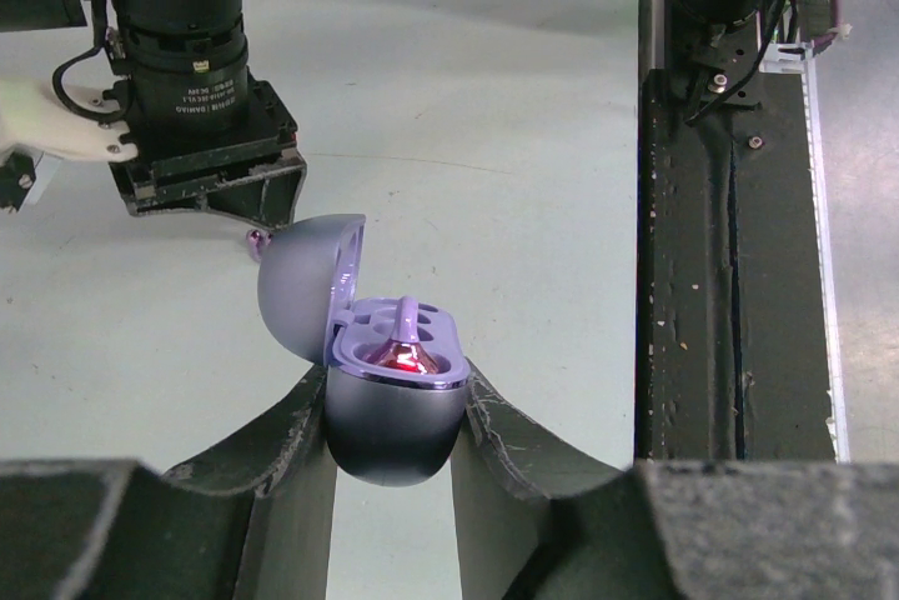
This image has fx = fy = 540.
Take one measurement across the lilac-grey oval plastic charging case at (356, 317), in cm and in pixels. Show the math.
Actual size ~ 5.9 cm
Edges: (307, 220), (435, 471)
Size in the image = sqrt((435 - 307)**2 + (471 - 220)**2) = 282 px
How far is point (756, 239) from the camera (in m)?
0.389
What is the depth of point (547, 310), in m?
0.382
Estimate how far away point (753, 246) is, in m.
0.387
